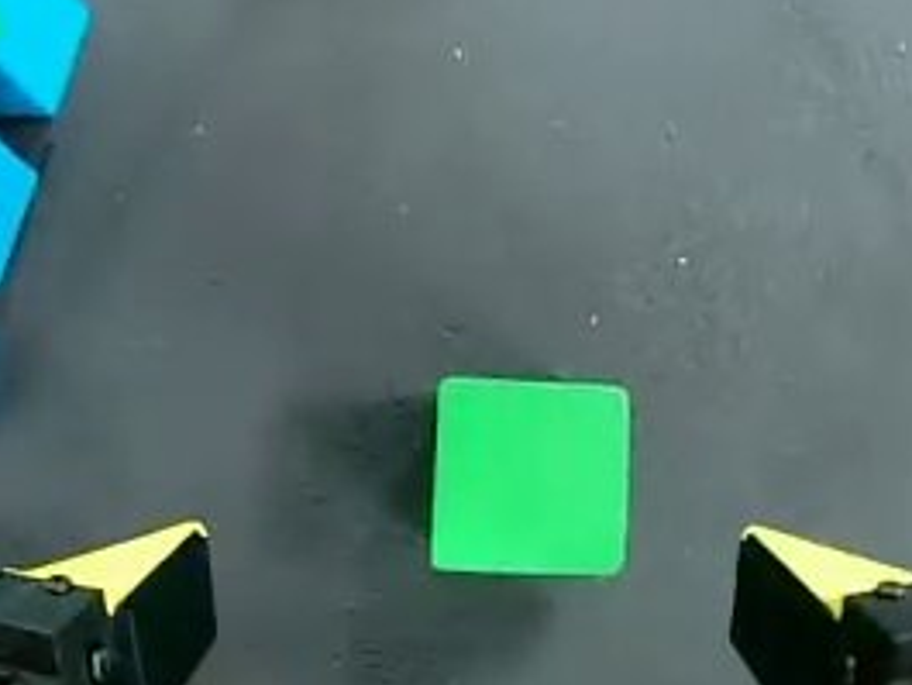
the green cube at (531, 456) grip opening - 2.9cm.
